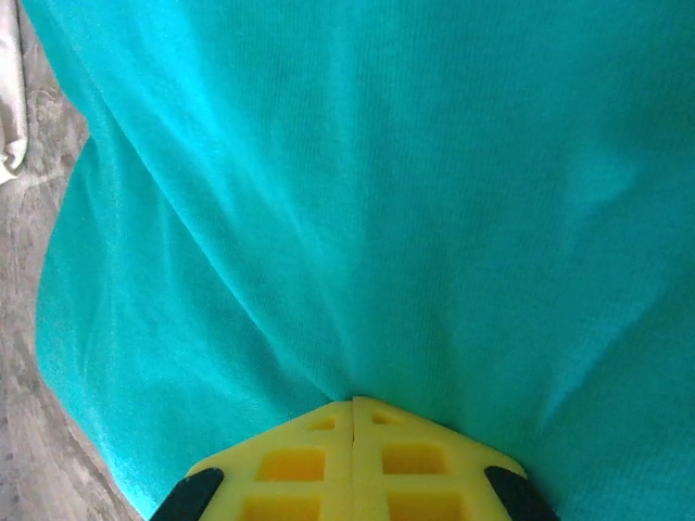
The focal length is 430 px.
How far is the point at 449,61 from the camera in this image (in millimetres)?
66

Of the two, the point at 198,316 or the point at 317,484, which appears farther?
the point at 198,316

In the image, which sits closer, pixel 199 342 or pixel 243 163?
pixel 243 163

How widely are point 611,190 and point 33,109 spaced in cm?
33.6

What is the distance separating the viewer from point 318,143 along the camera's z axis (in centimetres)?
8.3

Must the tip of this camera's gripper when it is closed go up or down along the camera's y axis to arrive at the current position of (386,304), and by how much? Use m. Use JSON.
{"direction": "up", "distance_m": 0.027}

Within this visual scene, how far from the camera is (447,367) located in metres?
0.076

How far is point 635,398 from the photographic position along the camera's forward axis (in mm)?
58

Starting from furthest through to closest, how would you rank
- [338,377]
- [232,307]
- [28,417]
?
[28,417]
[232,307]
[338,377]

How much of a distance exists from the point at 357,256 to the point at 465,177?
0.025 metres

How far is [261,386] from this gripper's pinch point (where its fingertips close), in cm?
2.6

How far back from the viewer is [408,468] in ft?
0.239

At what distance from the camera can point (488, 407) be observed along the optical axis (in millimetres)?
73

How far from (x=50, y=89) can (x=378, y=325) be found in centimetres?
26.7

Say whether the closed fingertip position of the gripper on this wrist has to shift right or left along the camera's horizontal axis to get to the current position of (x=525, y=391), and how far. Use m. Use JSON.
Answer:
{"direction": "right", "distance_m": 0.027}

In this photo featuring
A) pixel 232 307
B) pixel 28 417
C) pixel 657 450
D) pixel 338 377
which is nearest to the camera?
pixel 657 450

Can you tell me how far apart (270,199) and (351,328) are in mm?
34

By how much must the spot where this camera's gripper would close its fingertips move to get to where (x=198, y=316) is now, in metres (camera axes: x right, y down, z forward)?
(-0.043, -0.020, 0.025)

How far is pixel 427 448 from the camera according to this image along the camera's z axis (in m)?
0.071

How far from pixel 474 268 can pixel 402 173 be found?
2.1cm

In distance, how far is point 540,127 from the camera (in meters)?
0.063

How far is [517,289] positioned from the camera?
68mm

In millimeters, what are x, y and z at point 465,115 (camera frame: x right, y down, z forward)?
(18, -23, 67)

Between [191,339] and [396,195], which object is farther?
[191,339]

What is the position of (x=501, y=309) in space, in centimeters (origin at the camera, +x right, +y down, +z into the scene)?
(2.5, 0.8, 6.9)

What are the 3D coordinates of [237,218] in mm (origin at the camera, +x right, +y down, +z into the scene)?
(-27, -10, 103)
